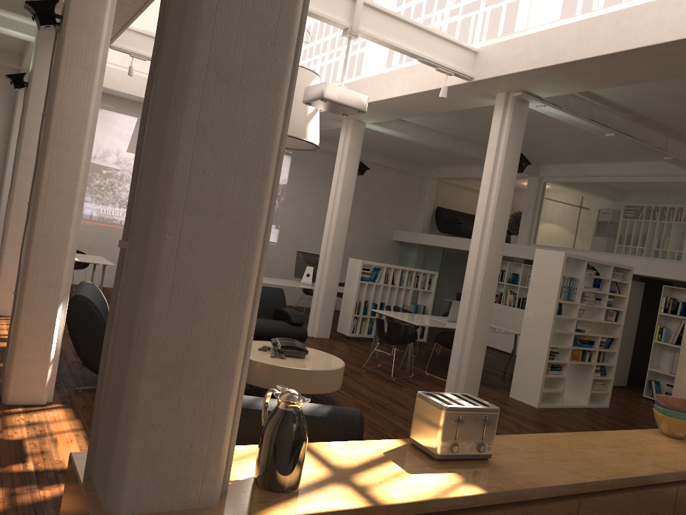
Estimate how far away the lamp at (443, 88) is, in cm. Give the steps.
Edges: (448, 75), (441, 98)
True size ≈ 35.6 cm
Size in the image = √((448 − 441)² + (98 − 75)²) = 24 px
Focal length ≈ 590 px
Depth = focal length × true size / size in the image = 590 × 35.6 / 24 = 875.2 cm
